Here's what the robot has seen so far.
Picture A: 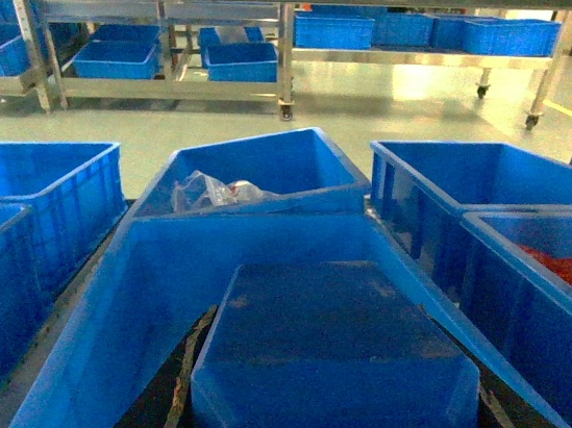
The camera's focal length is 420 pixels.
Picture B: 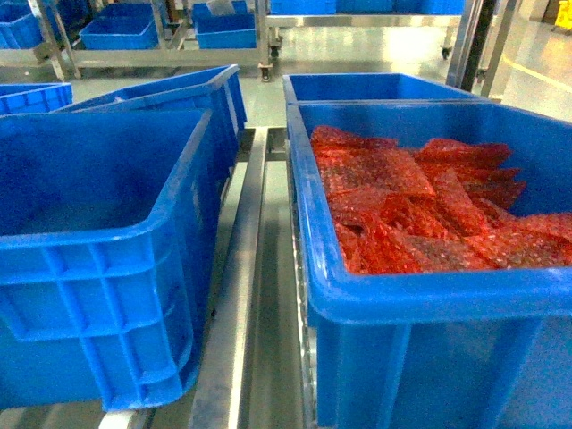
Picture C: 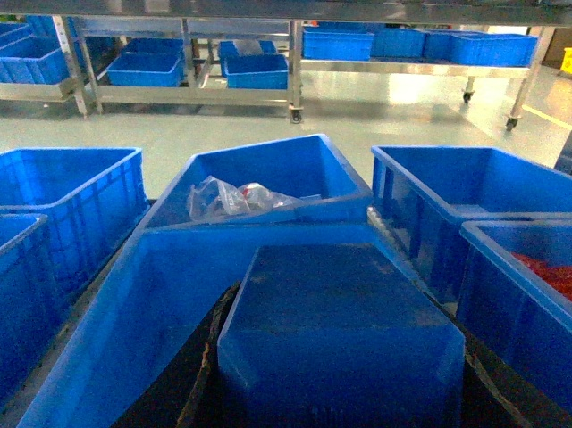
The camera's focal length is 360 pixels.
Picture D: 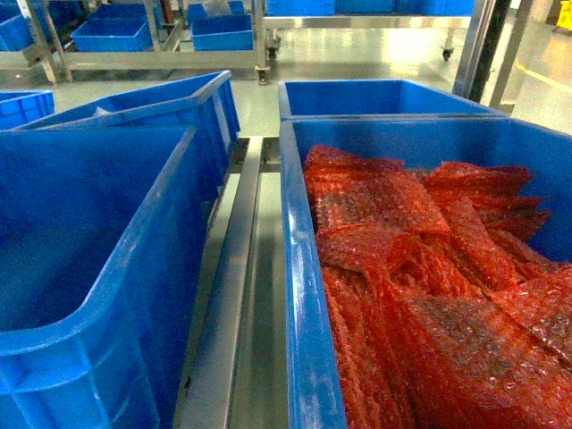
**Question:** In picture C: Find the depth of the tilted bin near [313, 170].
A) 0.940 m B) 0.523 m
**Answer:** A) 0.940 m

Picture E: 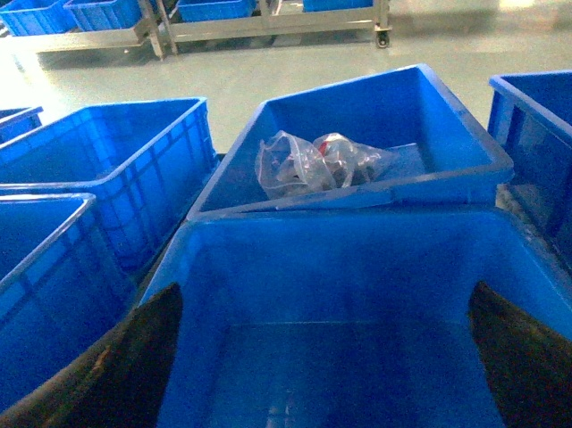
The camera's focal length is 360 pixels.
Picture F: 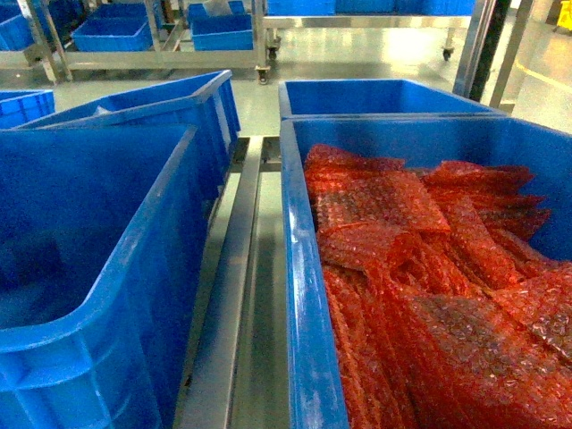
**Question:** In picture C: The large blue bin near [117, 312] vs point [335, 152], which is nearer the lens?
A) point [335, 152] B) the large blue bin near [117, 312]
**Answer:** B) the large blue bin near [117, 312]

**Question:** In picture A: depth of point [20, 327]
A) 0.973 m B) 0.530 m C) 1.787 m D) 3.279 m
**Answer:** B) 0.530 m

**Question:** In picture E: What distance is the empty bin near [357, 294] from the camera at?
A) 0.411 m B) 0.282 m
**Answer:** A) 0.411 m

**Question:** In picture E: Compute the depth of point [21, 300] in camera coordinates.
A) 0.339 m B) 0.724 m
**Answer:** A) 0.339 m

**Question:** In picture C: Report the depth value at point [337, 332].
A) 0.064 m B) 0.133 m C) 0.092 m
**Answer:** A) 0.064 m

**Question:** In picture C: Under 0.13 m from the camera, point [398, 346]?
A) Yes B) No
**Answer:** A) Yes

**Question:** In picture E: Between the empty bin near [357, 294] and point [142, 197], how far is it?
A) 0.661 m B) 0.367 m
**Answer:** B) 0.367 m

